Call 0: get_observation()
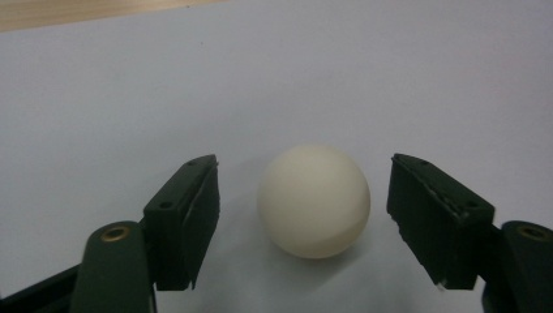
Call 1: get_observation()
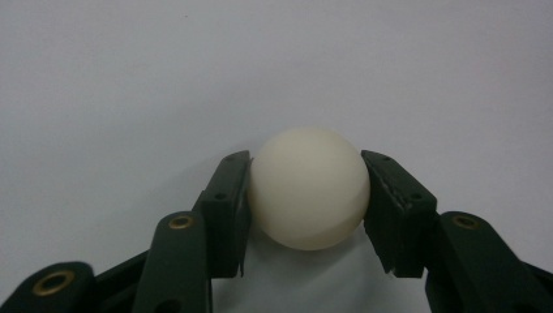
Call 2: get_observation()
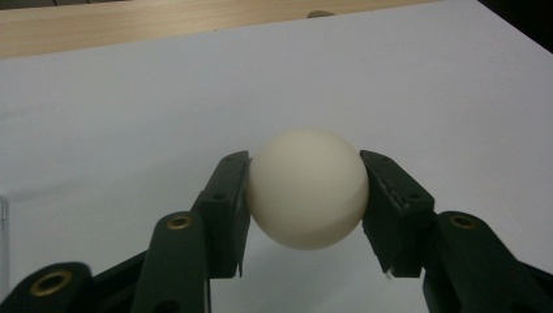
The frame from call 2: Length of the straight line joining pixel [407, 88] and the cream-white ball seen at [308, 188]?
9.5 inches.
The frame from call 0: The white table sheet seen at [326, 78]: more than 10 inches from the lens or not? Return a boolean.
False
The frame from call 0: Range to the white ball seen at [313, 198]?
3.4 inches.
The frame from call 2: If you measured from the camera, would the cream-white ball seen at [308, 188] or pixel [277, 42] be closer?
The cream-white ball seen at [308, 188].
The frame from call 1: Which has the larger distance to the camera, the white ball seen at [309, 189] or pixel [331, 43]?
Pixel [331, 43].
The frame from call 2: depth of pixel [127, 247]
5.9 inches.
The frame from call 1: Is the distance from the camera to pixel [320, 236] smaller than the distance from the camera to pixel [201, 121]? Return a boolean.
True
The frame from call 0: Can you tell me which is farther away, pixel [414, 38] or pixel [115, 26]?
Pixel [414, 38].
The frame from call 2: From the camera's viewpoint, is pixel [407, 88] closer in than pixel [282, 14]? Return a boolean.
True
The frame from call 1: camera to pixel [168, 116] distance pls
5.0 inches.
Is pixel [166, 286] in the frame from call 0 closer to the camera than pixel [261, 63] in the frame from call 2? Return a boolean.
True
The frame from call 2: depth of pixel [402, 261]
2.5 inches.
